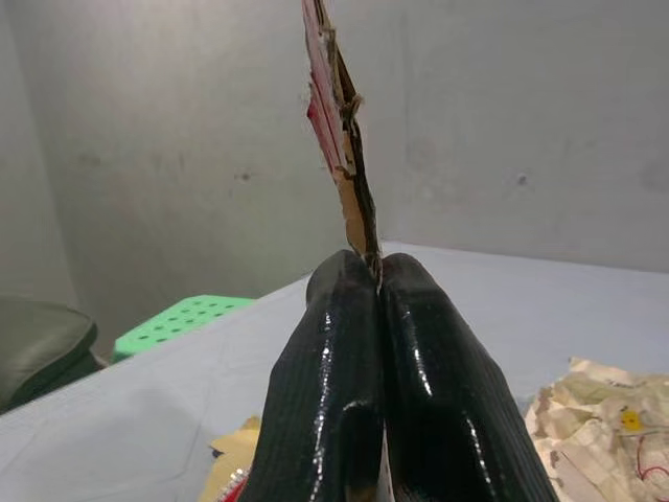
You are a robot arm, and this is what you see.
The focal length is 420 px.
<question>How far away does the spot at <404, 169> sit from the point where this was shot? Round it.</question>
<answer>About 81 cm from the camera.</answer>
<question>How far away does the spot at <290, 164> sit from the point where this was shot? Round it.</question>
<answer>About 87 cm from the camera.</answer>
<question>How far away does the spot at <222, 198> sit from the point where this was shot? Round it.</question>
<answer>About 100 cm from the camera.</answer>
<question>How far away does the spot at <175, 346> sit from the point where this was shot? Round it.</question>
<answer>About 42 cm from the camera.</answer>
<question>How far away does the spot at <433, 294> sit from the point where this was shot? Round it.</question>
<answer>About 7 cm from the camera.</answer>
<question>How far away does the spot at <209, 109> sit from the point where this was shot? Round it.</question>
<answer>About 96 cm from the camera.</answer>
